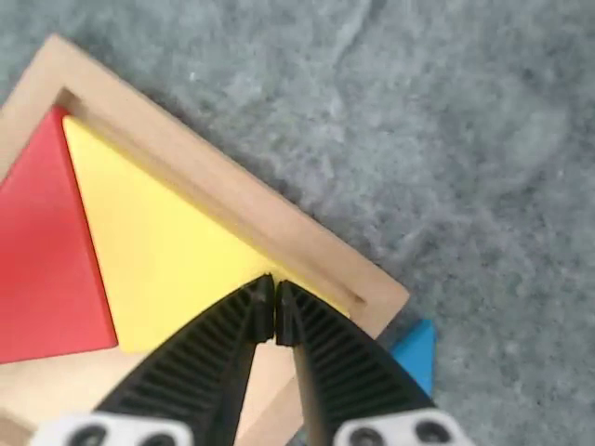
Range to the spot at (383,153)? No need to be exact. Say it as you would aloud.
five inches
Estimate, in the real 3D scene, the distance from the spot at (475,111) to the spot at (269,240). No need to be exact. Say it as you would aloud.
three inches
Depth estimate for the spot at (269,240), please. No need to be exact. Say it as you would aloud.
five inches
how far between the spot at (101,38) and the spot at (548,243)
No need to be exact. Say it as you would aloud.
six inches
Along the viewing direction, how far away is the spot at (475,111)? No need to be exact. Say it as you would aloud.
five inches
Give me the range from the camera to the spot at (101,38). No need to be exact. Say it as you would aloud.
five inches
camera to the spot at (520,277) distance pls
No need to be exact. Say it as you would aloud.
five inches
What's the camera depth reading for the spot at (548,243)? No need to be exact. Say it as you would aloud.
five inches
